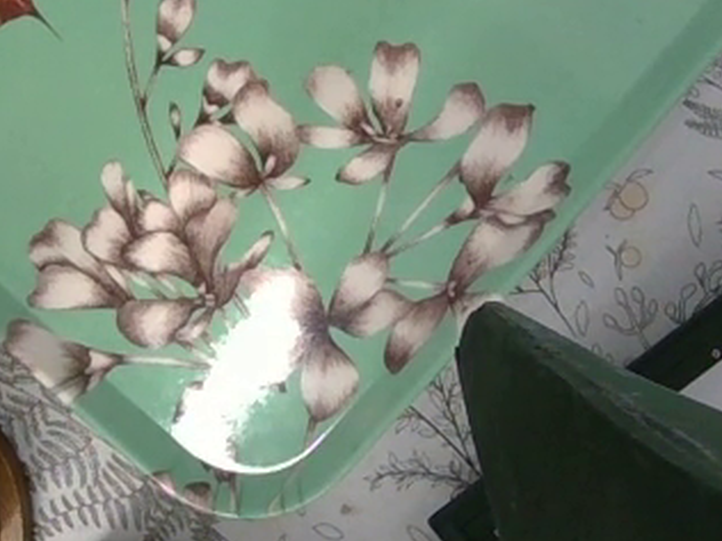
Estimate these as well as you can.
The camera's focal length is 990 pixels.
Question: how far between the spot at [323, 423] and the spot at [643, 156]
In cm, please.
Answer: 14.1 cm

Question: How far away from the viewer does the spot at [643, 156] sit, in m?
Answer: 0.349 m

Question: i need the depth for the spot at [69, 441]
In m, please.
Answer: 0.361 m

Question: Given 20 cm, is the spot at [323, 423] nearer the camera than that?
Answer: No

